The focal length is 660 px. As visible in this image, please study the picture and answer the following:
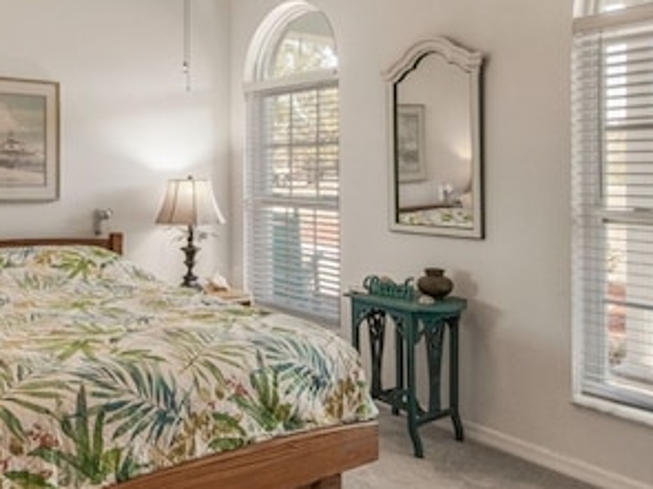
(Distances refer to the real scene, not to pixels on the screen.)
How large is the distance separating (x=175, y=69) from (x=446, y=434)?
284cm

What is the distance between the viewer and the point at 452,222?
3.59m

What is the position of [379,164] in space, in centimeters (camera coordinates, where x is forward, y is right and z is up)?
(394, 29, 47)

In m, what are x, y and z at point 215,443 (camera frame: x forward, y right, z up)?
(2.21, -0.37, -0.64)

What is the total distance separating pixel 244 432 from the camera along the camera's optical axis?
229 cm

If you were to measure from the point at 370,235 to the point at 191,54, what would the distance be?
6.06ft

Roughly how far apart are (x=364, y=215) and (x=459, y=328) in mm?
863

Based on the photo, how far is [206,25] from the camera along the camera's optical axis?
183 inches

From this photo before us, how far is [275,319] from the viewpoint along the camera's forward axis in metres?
2.80

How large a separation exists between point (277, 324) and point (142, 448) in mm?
819

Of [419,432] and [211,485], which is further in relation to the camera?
[419,432]

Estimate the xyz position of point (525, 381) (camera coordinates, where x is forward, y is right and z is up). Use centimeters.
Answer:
(341, 89, -62)

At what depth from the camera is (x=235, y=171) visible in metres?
4.85

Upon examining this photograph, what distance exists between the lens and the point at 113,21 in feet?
13.5

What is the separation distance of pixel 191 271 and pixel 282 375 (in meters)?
2.11

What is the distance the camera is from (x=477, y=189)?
345 centimetres

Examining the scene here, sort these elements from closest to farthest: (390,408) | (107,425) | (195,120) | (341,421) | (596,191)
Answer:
1. (107,425)
2. (341,421)
3. (596,191)
4. (390,408)
5. (195,120)

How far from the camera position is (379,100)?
12.7ft

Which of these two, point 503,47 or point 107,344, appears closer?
point 107,344

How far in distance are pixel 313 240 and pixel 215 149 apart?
3.33ft

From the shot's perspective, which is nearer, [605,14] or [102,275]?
[605,14]

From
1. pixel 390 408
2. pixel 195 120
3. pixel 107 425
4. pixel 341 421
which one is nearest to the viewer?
pixel 107 425

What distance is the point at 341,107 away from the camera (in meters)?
4.12
